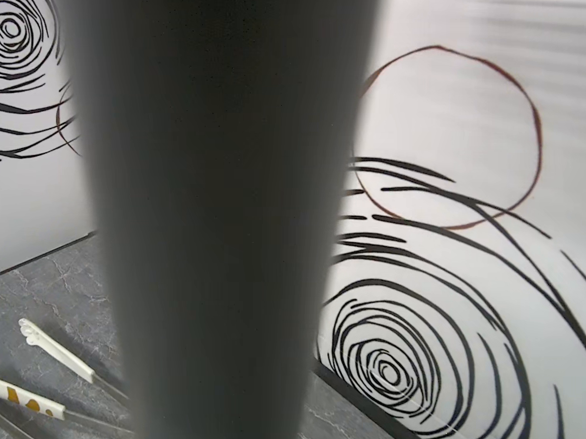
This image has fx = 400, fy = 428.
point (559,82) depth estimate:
242 mm
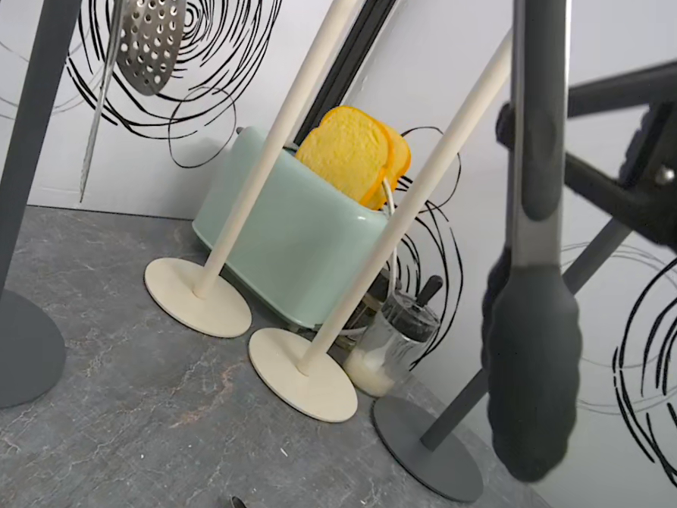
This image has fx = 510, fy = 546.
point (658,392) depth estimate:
681 mm
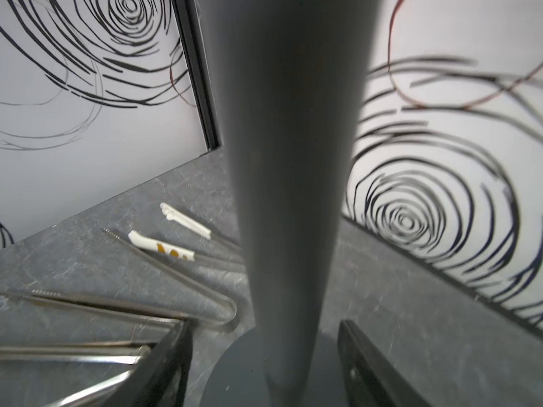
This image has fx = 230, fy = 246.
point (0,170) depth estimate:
333 mm
